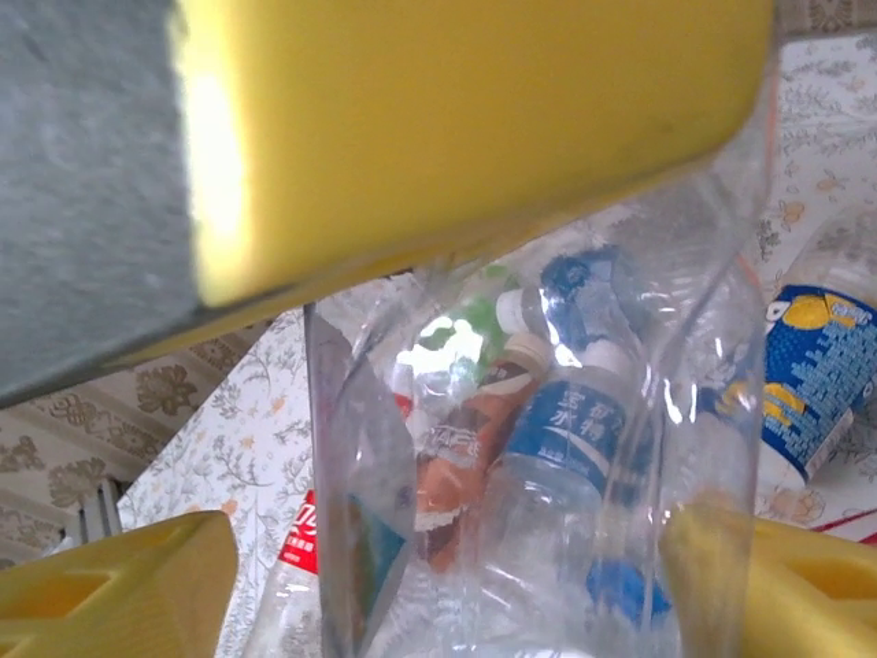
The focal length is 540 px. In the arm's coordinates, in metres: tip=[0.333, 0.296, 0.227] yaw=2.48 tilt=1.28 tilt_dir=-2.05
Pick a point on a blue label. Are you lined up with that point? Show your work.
Blue label: pixel (820, 359)
Where the gripper would land if lowered straight down: below the image
Gap right in the image ≈ 0.095 m
Gap up in the image ≈ 0.106 m
Image right, in the arm's axes = (cos(yaw), sin(yaw)) = (cos(2.48), sin(2.48)) = (-0.789, 0.614)
Image up, in the arm's axes = (-sin(yaw), cos(yaw)) = (-0.614, -0.789)
Move = gap right · image right + gap up · image up = 0.095 · (-0.789, 0.614) + 0.106 · (-0.614, -0.789) = (-0.140, -0.025) m
Target = tip + move = (0.333, 0.296) + (-0.140, -0.025) = (0.193, 0.271) m
Distance to move = √((-0.140)² + (-0.025)²) = 0.142 m
Lined up (within 0.02 m)? 0.142 ≥ 0.02, so no
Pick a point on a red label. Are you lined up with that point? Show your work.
Red label: pixel (299, 547)
Where the gripper would land if lowered straight down: below the image
Gap right in the image ≈ -0.189 m
Gap up in the image ≈ 0.093 m
Image right, in the arm's axes = (cos(yaw), sin(yaw)) = (cos(2.48), sin(2.48)) = (-0.789, 0.614)
Image up, in the arm's axes = (-sin(yaw), cos(yaw)) = (-0.614, -0.789)
Move = gap right · image right + gap up · image up = -0.189 · (-0.789, 0.614) + 0.093 · (-0.614, -0.789) = (0.092, -0.189) m
Target = tip + move = (0.333, 0.296) + (0.092, -0.189) = (0.425, 0.107) m
Distance to move = √(0.092² + (-0.189)²) = 0.210 m
Lined up (within 0.02 m)? 0.210 ≥ 0.02, so no
